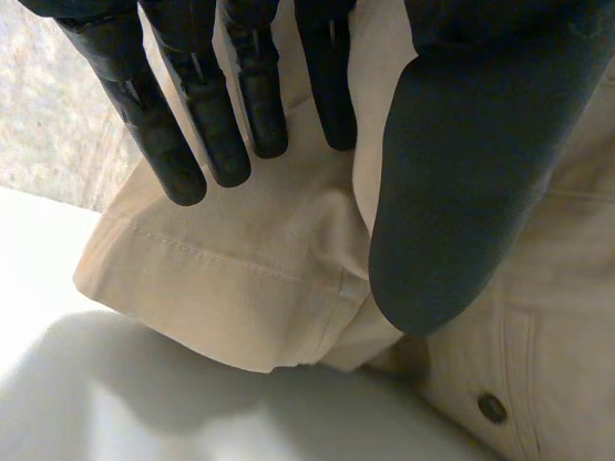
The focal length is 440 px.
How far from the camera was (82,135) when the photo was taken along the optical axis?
56.4 cm

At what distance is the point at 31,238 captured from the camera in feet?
1.16

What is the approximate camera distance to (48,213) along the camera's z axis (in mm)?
475

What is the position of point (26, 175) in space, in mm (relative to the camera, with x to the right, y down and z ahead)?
(-347, -67, 547)

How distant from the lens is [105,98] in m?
0.57

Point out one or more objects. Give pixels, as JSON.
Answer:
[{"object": "garment", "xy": [224, 293]}]

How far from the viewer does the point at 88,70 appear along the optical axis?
0.55 metres

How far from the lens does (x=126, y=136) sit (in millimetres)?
586

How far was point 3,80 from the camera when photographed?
519 mm

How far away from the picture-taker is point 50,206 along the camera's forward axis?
51.9 centimetres
